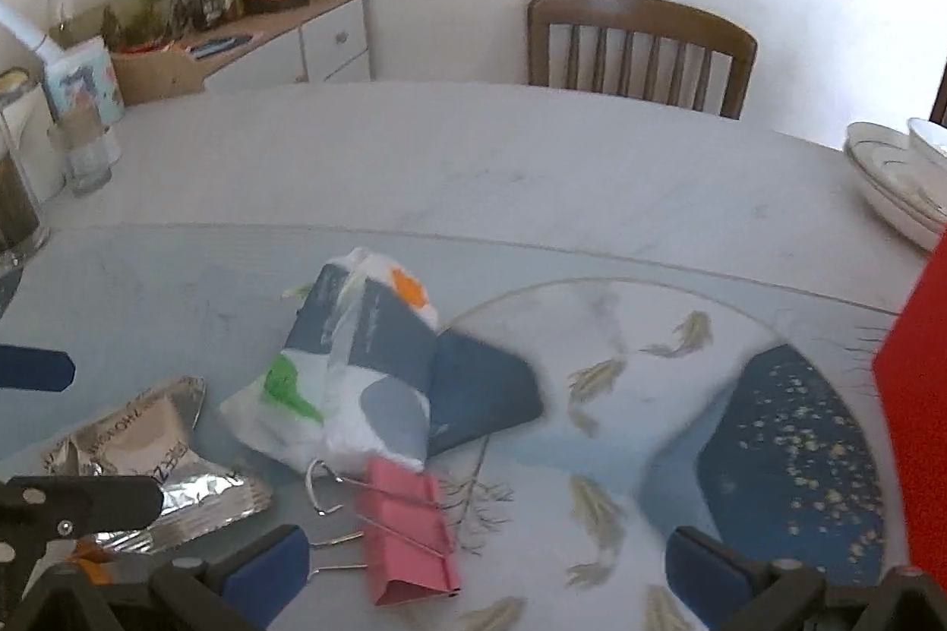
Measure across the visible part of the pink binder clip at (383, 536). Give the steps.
Real size ≈ 5.3 cm
Opposite edges: (367, 467), (400, 603)
Size in pixels = √((400 - 367)² + (603 - 467)²) = 140 px
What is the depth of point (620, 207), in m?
0.379
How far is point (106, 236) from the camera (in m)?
0.380
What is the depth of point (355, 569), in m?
0.210
